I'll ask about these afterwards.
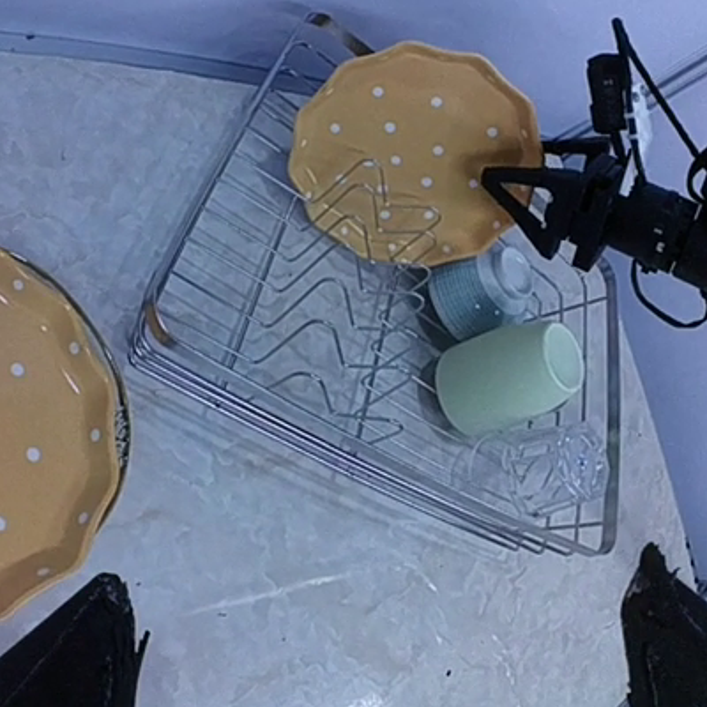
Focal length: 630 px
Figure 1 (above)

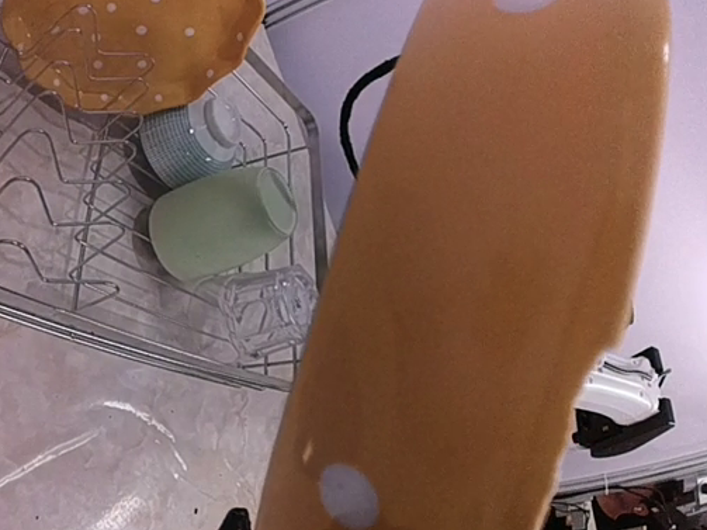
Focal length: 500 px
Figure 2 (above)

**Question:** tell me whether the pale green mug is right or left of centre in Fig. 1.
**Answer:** right

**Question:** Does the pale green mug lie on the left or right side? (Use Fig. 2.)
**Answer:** left

